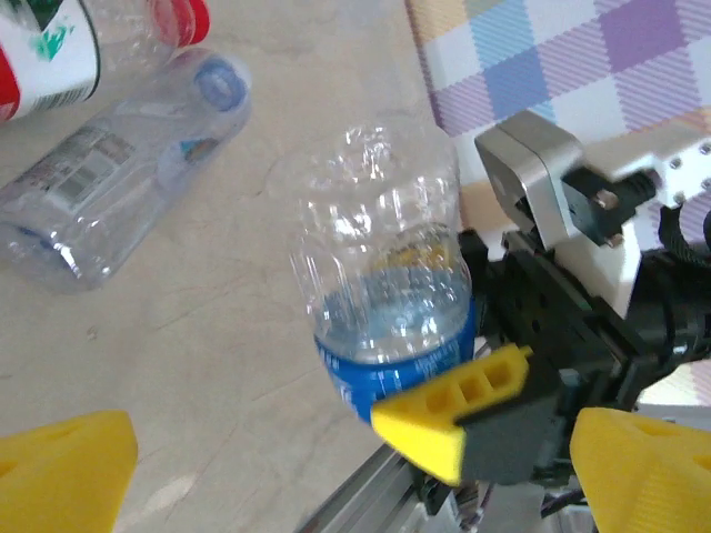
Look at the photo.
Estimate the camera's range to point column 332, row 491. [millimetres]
331 millimetres
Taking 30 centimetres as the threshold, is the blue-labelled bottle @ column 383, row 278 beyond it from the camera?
No
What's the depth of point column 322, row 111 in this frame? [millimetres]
433 millimetres
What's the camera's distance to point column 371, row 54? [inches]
22.0 inches
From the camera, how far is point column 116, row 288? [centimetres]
23.0 centimetres
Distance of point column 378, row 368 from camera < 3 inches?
No
